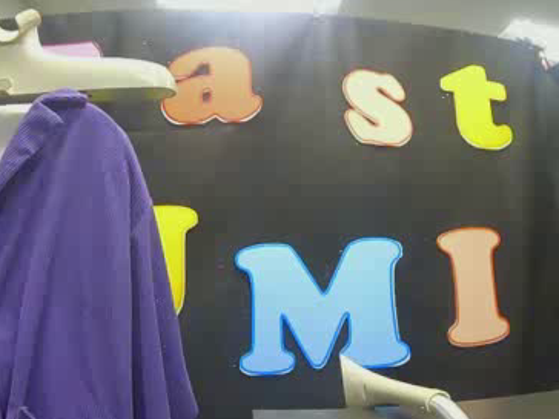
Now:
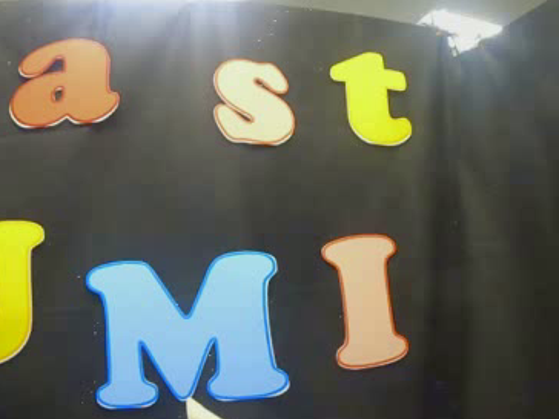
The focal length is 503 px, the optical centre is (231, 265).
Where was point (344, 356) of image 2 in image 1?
[455, 335]
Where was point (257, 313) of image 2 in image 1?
[385, 292]
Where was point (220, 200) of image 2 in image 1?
[350, 193]
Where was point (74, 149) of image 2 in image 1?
[221, 145]
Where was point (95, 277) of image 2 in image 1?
[243, 257]
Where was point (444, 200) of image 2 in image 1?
[541, 198]
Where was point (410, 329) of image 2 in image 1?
[512, 311]
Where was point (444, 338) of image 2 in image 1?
[541, 319]
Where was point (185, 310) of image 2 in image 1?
[322, 288]
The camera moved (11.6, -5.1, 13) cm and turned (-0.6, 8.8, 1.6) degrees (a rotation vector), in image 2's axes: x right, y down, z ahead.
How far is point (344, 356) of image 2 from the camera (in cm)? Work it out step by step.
Match in image 1: (455, 335)
Lens distortion: too large to triangulate
Depth ≈ 94.9 cm
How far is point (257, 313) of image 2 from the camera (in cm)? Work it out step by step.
Match in image 1: (385, 292)
Lens distortion: too large to triangulate
Depth ≈ 92.9 cm
